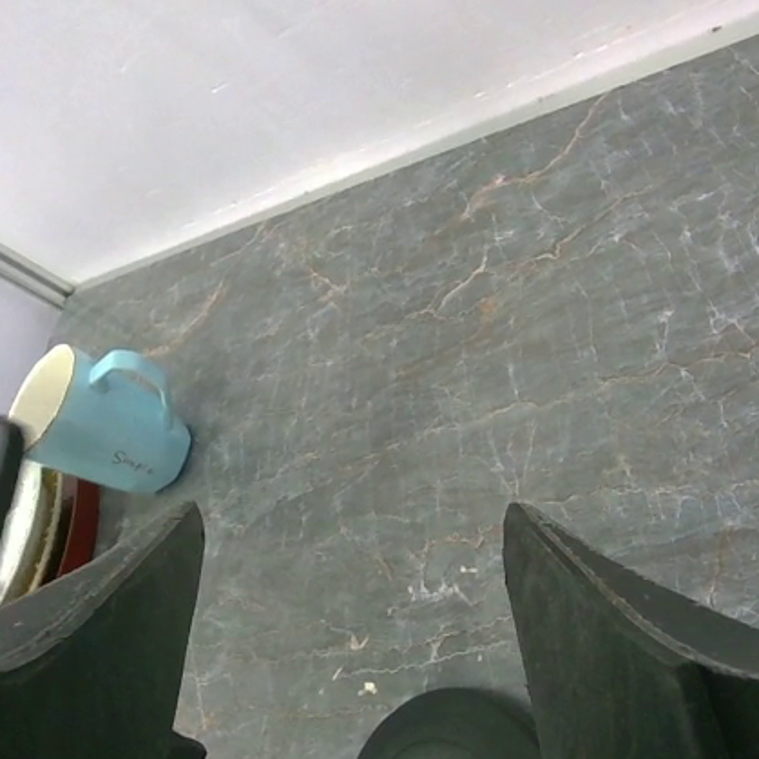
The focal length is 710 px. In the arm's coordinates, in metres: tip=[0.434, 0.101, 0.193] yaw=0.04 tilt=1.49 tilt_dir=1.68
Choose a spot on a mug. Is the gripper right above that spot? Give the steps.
Mug: pixel (98, 424)
Where the gripper would land: (650, 685)
Offset right in the image ≈ -0.295 m
Offset up in the image ≈ 0.199 m
Image right, in the arm's axes = (cos(yaw), sin(yaw)) = (cos(0.04), sin(0.04)) = (0.999, 0.040)
Image up, in the arm's axes = (-sin(yaw), cos(yaw)) = (-0.040, 0.999)
Move = offset right * image right + offset up * image up = -0.295 * (0.999, 0.040) + 0.199 * (-0.040, 0.999) = (-0.303, 0.187) m
Goal = tip + move = (0.434, 0.101) + (-0.303, 0.187) = (0.131, 0.288) m
Length of the move = sqrt((-0.303)^2 + 0.187^2) = 0.356 m
Lined up (within 0.02 m)? 0.356 >= 0.02, so no
